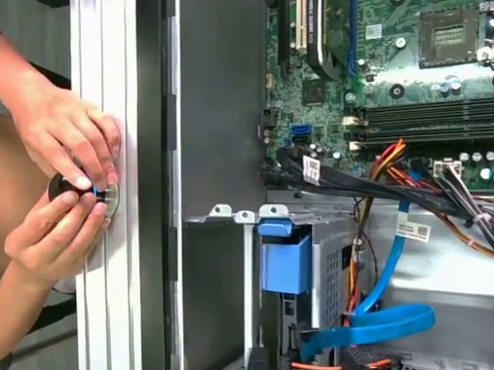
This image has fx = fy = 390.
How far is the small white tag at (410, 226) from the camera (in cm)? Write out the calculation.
Real span ≈ 2.3 cm
Opposite edges: (397, 223), (430, 231)
Apparent span = √((430 − 397)² + (231 − 223)²) = 34 px
Depth = focal length × real span / apparent span = 390 × 2.3 / 34 = 26.4 cm
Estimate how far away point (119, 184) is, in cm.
47.1
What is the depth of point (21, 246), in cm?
43.2
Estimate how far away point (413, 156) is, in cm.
30.1
